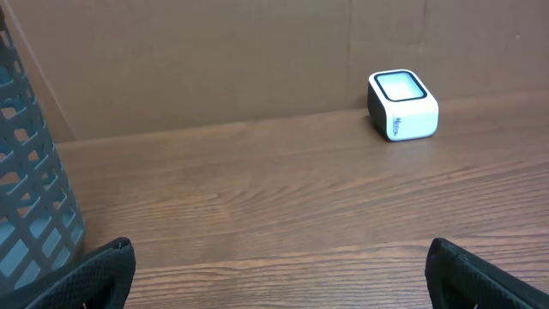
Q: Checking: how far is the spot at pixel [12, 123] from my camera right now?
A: Estimated at 22.1 cm.
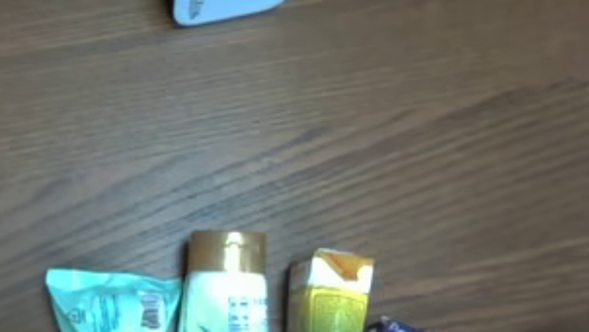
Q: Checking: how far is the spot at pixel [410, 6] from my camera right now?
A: Estimated at 51.9 cm.
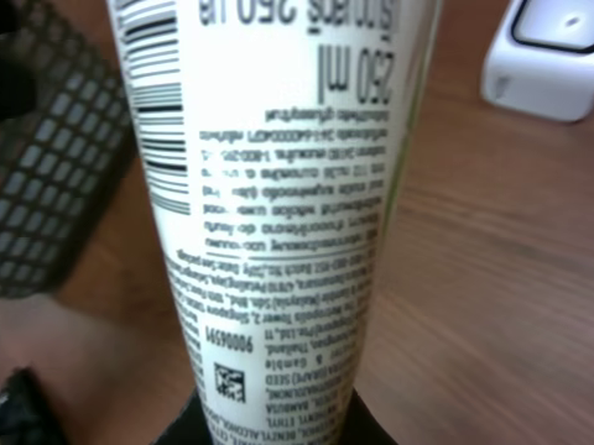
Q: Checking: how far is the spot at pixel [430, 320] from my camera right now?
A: Estimated at 36.8 cm.
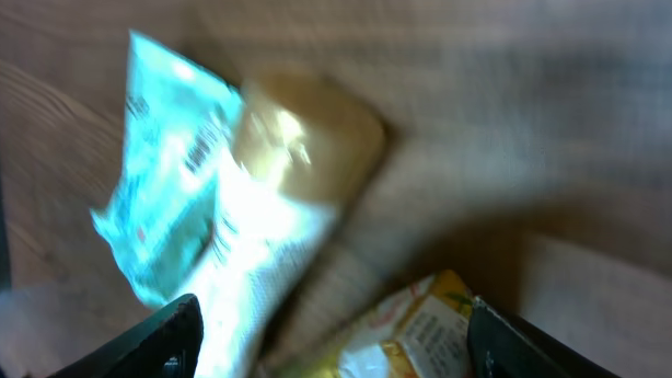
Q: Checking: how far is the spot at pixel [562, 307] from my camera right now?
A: Estimated at 11.7 cm.
